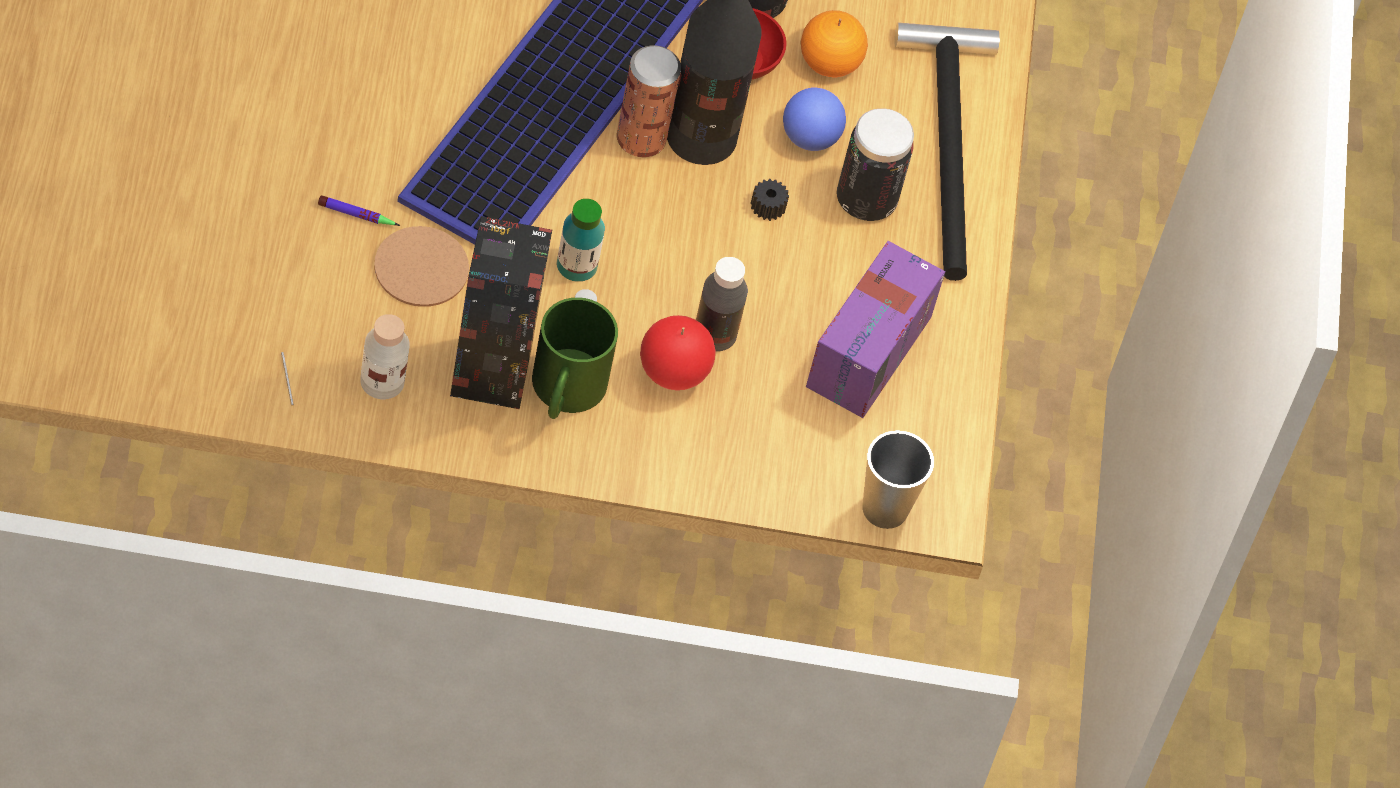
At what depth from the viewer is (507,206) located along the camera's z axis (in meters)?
4.814

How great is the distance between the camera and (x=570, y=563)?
5454mm

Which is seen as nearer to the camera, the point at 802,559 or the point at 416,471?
the point at 416,471

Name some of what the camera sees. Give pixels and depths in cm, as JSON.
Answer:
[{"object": "gear", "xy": [769, 199], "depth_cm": 485.4}, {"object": "cup", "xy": [895, 477], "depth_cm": 468.4}]

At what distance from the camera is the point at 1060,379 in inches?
223.77

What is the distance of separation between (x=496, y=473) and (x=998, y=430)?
112.7 cm

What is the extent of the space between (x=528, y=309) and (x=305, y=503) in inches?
38.25

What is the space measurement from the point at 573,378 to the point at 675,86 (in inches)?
13.79

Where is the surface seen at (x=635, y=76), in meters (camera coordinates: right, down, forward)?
(-0.066, -0.327, 4.784)

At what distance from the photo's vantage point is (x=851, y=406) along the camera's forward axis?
4743 millimetres

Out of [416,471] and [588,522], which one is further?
[588,522]

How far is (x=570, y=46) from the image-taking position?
4.937 m

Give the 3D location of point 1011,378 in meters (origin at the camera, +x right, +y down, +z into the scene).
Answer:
(0.380, -0.019, 5.675)

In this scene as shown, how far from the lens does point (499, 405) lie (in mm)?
4700

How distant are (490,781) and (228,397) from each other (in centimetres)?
47.6

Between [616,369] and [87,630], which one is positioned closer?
[87,630]

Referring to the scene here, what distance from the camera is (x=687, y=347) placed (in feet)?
15.375

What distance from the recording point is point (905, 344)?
15.609 ft
